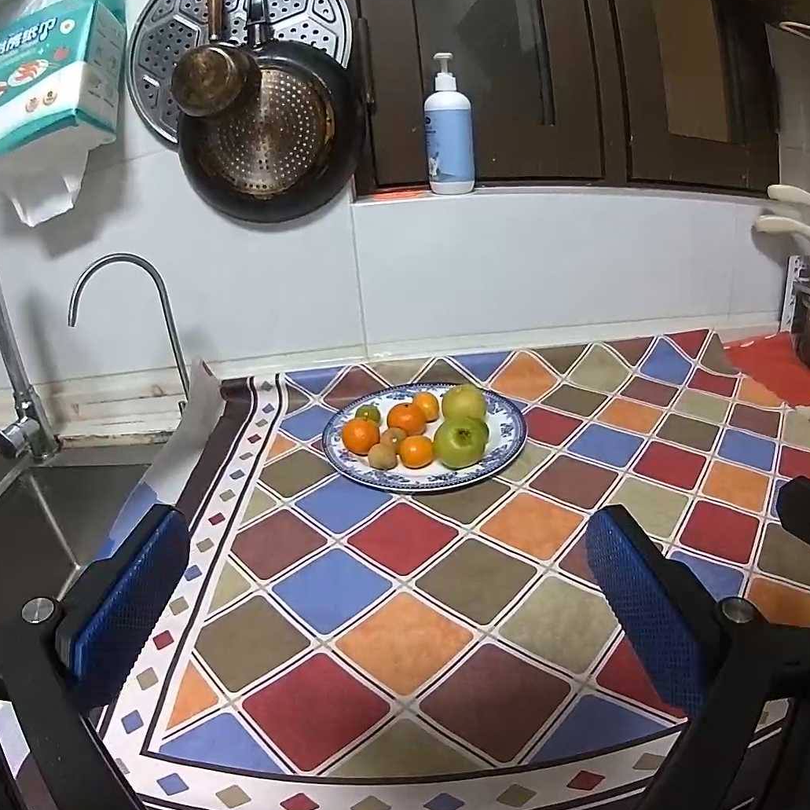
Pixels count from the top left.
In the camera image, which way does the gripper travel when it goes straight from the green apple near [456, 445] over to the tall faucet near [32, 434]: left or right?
Left
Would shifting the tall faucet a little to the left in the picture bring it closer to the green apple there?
No
